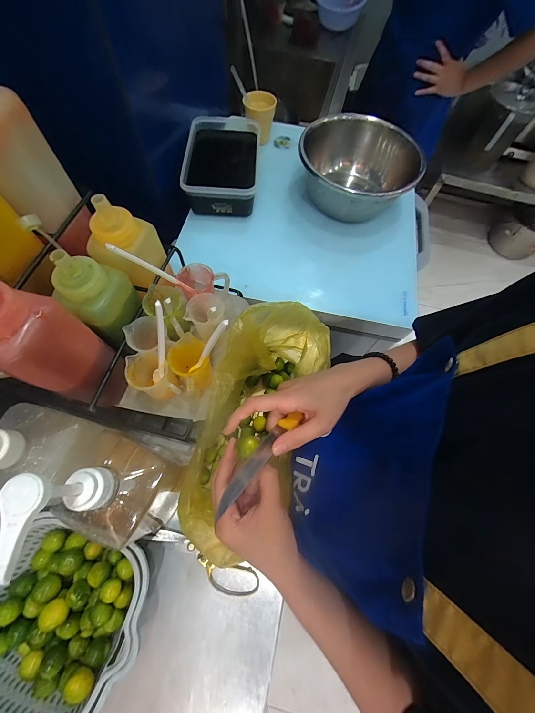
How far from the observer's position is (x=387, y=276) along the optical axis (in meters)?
0.617

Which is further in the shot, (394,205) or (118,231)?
(394,205)

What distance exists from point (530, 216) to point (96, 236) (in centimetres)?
211.0

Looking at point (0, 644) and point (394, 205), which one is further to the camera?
point (394, 205)

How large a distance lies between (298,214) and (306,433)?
568mm

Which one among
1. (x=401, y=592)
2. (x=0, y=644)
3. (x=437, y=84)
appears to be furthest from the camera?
(x=437, y=84)

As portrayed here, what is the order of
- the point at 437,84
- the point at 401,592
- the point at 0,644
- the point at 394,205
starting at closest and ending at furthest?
1. the point at 401,592
2. the point at 0,644
3. the point at 394,205
4. the point at 437,84

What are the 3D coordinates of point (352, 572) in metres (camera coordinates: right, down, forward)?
(0.078, 0.199, 0.258)

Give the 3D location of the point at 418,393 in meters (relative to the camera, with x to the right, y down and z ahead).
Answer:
(0.141, 0.034, 0.262)

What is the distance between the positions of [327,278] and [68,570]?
65.5 centimetres

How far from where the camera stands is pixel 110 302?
1.159 feet

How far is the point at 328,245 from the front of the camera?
25.40 inches

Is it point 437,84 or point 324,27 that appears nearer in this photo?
point 437,84

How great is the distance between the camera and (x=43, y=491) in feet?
0.691

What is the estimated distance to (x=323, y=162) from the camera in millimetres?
678

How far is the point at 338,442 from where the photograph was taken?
13.02 inches

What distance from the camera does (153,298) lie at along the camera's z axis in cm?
41.0

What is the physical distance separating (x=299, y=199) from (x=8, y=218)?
0.577 m

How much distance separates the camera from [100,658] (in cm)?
34.8

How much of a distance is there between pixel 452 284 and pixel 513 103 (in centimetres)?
77.4

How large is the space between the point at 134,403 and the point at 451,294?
1.704 meters

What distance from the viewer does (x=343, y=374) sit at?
1.035ft

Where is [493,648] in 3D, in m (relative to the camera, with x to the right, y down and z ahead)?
(0.119, 0.154, 0.148)
